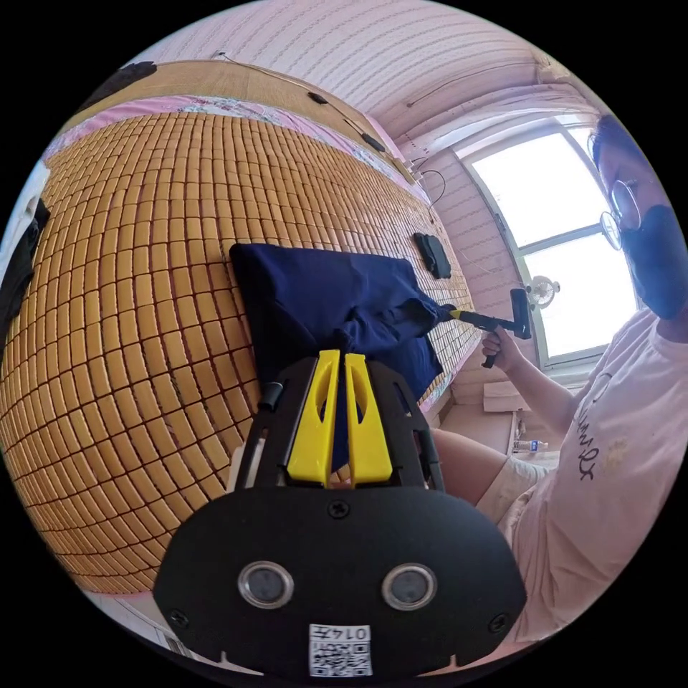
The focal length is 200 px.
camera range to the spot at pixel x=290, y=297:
27.3 cm
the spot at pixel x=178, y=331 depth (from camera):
18.0 cm
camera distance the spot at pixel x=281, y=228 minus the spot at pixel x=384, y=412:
21.7 cm
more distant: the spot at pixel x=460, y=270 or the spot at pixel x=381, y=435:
the spot at pixel x=460, y=270
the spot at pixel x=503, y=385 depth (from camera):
150.2 cm
